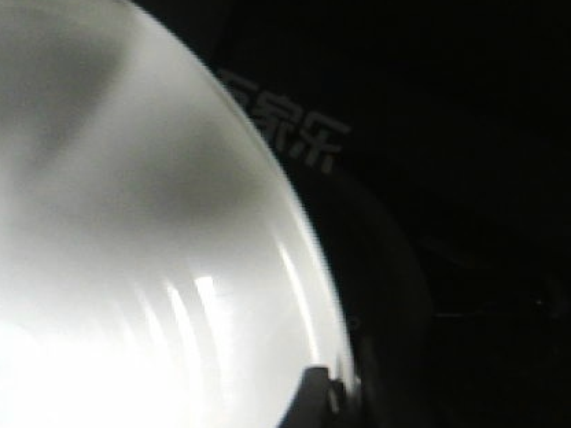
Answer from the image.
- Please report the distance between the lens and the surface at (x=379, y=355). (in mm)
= 98
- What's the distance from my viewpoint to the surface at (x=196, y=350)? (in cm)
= 14.7
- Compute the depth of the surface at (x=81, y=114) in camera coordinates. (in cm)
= 14.9
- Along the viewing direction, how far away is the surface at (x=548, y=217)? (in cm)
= 17.4
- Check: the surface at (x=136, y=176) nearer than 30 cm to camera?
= yes
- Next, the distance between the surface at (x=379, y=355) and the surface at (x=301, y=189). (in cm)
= 9.9
